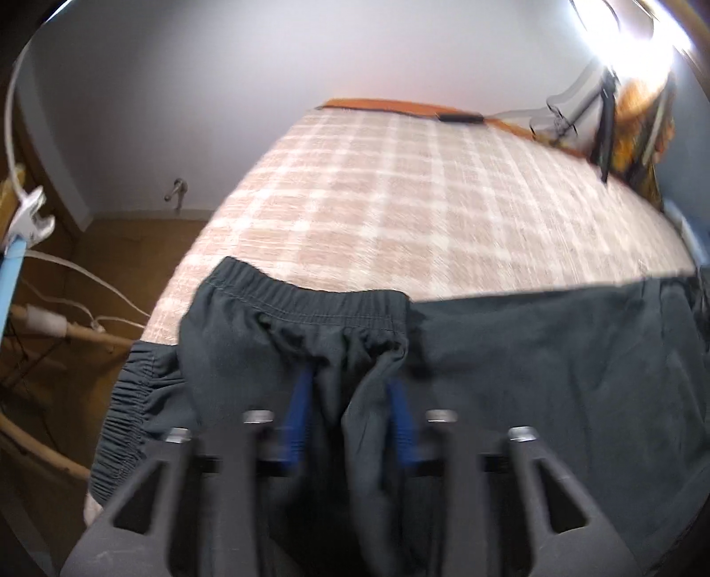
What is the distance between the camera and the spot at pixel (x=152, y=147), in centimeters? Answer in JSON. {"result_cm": 54.1}
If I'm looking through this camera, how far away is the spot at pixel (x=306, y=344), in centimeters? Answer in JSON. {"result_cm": 12.1}
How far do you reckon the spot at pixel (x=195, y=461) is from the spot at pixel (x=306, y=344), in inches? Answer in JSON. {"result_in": 2.9}
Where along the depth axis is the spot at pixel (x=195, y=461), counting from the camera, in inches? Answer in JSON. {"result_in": 2.2}
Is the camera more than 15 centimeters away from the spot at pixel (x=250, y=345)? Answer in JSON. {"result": false}
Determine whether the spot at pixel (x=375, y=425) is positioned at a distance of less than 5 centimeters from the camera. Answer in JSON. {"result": false}
